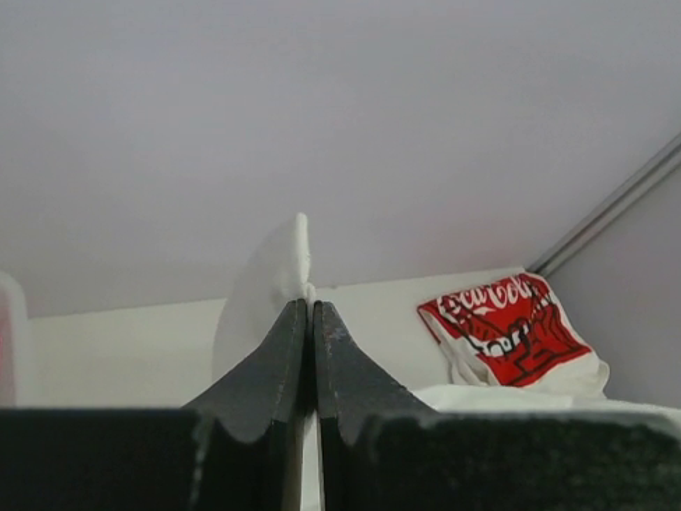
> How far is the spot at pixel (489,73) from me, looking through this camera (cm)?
52.5 cm
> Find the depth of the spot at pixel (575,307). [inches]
38.2 in
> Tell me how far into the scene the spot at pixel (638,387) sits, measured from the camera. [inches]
34.9 in
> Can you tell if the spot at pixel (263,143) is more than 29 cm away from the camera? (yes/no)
Yes
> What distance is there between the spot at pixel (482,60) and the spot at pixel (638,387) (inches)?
25.3 in
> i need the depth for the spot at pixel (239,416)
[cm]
7.3 cm
